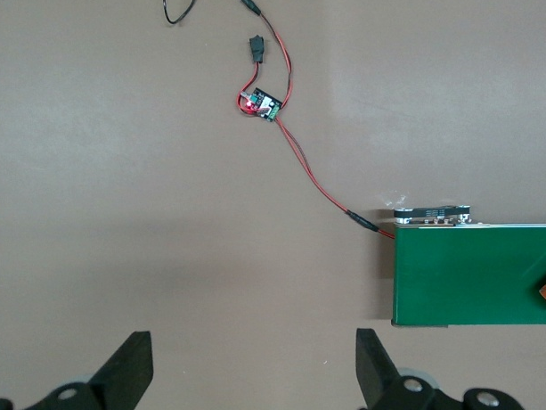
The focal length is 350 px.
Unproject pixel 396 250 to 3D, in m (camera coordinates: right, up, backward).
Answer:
(0.182, -0.066, -0.505)

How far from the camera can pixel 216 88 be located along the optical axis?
0.55 metres

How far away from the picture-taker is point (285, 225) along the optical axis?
0.57m

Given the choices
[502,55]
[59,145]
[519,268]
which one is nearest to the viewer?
[519,268]

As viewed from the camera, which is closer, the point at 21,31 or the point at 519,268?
the point at 519,268

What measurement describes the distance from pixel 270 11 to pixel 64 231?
0.50 meters

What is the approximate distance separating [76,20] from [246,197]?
387mm

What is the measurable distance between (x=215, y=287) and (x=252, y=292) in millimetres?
65

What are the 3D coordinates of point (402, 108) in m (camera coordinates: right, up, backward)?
(0.204, 0.153, -0.542)

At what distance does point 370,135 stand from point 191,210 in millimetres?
317

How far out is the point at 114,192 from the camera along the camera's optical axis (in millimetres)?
579

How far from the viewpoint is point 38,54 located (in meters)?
0.56

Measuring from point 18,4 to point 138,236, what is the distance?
409 millimetres

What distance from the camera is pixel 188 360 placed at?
23.94 inches

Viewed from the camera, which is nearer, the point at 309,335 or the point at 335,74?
the point at 335,74

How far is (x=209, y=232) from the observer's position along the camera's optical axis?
579mm

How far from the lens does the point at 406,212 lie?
0.49m

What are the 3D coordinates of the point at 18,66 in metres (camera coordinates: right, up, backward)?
(-0.411, 0.223, -0.560)

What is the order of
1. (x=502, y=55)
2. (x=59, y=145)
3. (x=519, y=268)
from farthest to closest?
(x=59, y=145)
(x=502, y=55)
(x=519, y=268)

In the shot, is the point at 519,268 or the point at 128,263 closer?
the point at 519,268

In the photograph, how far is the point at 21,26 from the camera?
21.74 inches

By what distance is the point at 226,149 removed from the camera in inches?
22.12

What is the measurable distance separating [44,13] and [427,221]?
672 mm
